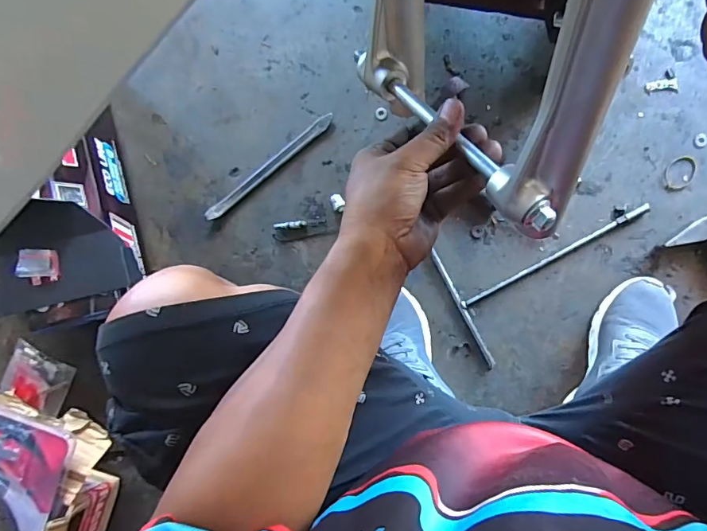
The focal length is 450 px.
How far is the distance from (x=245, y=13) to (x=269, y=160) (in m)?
0.23

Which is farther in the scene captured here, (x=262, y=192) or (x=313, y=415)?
(x=262, y=192)

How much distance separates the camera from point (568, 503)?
0.23 metres

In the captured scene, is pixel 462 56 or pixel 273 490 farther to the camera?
pixel 462 56

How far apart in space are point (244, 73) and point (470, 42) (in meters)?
0.35

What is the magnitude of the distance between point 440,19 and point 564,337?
0.51m

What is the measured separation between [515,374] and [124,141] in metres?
0.71

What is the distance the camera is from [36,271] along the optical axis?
2.304 feet

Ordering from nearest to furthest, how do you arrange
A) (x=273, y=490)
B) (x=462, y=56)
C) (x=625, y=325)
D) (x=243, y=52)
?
(x=273, y=490)
(x=625, y=325)
(x=462, y=56)
(x=243, y=52)

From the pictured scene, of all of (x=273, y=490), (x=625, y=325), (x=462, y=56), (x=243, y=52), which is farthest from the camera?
(x=243, y=52)

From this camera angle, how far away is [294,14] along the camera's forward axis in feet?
2.37

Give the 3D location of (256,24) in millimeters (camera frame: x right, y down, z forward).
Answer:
(-146, -375, 731)

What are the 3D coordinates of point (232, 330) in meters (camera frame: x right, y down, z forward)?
(-0.083, 0.047, 0.336)

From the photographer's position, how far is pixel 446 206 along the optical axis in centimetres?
34.1

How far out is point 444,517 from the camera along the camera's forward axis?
252 mm

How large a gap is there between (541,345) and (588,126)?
46.3cm

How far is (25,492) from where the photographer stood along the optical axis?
688 mm

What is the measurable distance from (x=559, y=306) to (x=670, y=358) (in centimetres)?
31.0

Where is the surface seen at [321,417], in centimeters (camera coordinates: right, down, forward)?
(-1.8, 9.6, 29.1)

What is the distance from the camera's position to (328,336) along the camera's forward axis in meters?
0.30

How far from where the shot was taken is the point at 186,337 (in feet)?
1.06

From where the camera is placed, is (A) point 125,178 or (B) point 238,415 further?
(A) point 125,178

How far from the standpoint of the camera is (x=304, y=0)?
2.361ft
